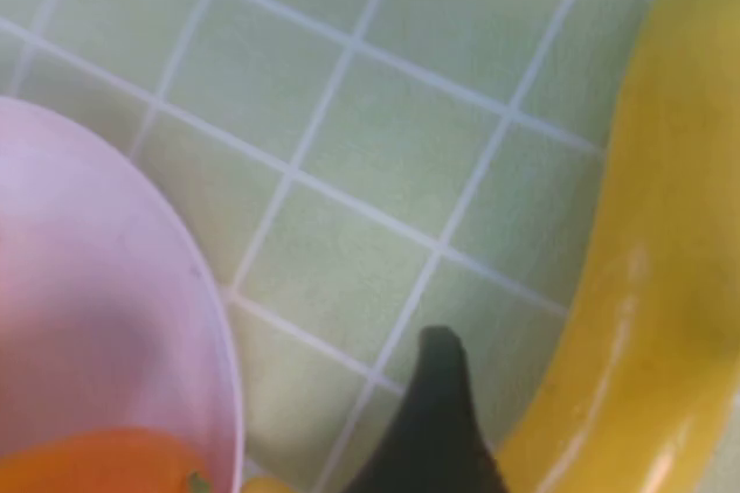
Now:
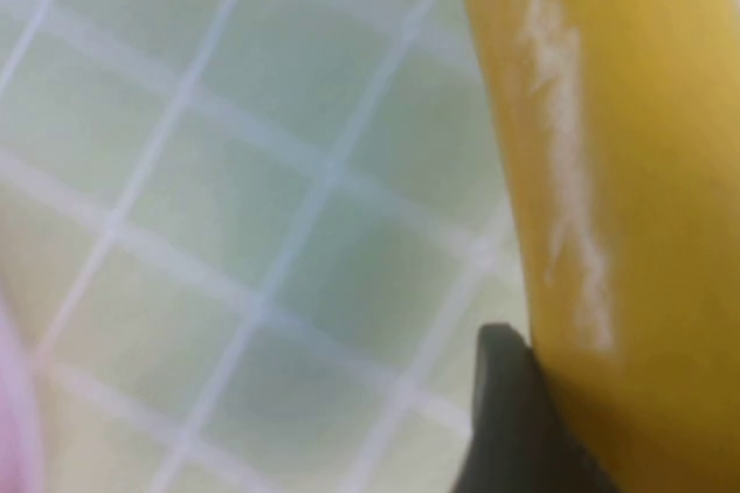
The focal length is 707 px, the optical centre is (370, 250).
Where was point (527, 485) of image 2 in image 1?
on the gripper
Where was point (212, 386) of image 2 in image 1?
[393, 330]
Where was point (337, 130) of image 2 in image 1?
[522, 68]
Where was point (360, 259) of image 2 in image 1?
[546, 203]
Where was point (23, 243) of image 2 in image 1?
[215, 192]
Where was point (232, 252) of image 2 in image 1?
[412, 198]
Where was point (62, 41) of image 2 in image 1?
out of view
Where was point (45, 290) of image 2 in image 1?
[235, 236]
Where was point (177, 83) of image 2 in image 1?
[357, 29]
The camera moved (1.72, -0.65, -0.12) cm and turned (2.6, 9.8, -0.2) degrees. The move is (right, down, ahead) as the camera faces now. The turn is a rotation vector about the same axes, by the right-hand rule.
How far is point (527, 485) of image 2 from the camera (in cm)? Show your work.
Same point in image 1: it moves with the camera, so can't triangulate
Depth by eye ≈ 7.1 cm
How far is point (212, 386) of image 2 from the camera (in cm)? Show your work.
Same point in image 1: (393, 330)
Lens distortion: small
Without the rotation = (393, 330) rotated by (-2.6, -9.8, 0.2) degrees = (271, 364)
Parallax in x = 271 - 212 = 59 px
Pixels from centre = 271 - 370 = -99 px
Depth = (focal length · move right - pixels from centre · move ahead) / parallax = (707 · 1.72 - (-99) · (-0.12)) / 59 = (1216.04 - 11.88) / 59 = 1204.16 / 59 = 20.4 cm
